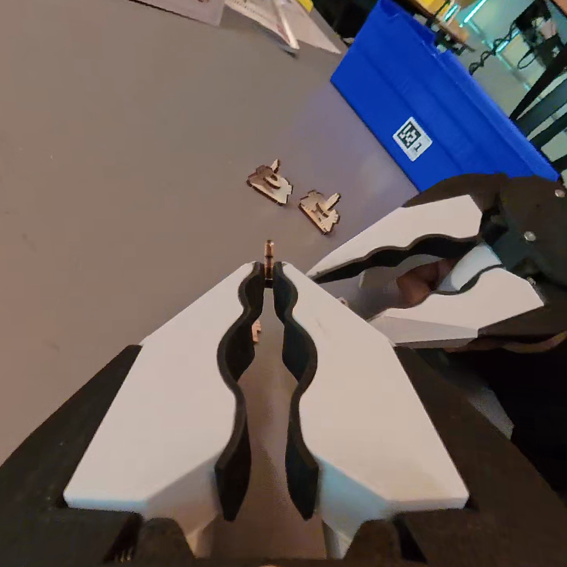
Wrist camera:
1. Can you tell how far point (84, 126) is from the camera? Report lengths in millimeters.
223 millimeters
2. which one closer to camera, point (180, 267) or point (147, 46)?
Point (180, 267)
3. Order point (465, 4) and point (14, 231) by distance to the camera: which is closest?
Point (14, 231)
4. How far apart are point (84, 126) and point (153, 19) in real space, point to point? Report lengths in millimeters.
175 millimeters
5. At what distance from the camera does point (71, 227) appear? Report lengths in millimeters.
181 millimeters
